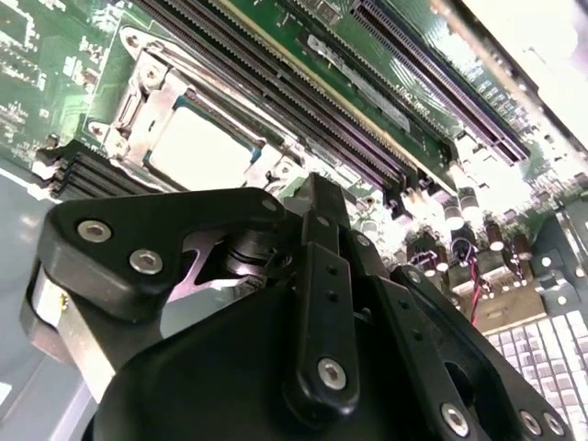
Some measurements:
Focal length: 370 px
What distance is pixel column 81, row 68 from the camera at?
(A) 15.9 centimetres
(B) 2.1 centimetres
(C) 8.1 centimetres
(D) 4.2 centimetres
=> A
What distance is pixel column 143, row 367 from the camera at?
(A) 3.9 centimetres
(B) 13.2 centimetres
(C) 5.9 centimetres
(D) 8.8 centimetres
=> C
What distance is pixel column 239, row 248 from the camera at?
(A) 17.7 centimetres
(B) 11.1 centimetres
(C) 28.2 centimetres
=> B
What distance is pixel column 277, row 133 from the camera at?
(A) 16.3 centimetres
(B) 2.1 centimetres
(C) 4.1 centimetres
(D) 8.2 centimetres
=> A
